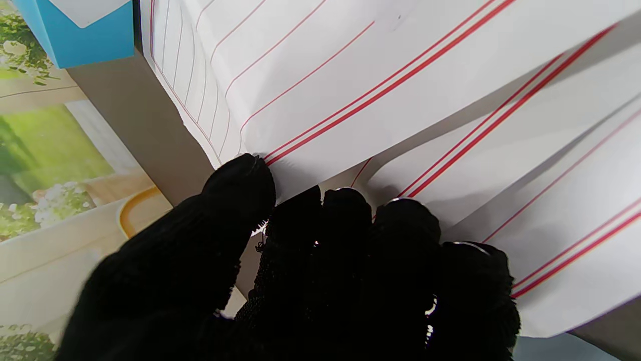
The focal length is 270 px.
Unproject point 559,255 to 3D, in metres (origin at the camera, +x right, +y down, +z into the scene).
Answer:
(0.078, 0.020, 0.086)

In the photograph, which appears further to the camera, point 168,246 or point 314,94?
point 314,94

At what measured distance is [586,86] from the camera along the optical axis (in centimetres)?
6.5

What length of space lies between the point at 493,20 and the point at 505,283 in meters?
0.068

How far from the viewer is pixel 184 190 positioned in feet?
1.089

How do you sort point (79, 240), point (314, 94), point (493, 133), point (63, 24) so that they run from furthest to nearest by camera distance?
1. point (79, 240)
2. point (63, 24)
3. point (314, 94)
4. point (493, 133)

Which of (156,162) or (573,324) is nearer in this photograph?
(573,324)

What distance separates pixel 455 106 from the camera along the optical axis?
0.083 meters

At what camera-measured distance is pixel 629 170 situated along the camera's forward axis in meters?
0.066

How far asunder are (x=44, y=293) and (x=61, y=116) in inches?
10.51

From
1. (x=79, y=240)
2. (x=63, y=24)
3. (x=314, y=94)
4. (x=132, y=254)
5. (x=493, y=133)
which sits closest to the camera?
(x=132, y=254)

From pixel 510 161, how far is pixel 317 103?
68 mm

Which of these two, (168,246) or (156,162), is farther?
(156,162)

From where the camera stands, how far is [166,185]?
37.5 cm

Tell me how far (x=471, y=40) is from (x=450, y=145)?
3.1cm

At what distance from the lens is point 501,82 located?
0.074 meters

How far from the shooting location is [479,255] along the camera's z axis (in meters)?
0.073

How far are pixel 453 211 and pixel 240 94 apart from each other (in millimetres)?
108

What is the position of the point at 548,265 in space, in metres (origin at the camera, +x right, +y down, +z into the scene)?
(0.077, 0.024, 0.089)

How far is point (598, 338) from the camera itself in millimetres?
95

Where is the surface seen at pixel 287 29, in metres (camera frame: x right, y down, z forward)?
(-0.010, -0.066, 0.112)

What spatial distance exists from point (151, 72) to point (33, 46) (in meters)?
0.429

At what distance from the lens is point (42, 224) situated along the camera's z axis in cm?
32.4
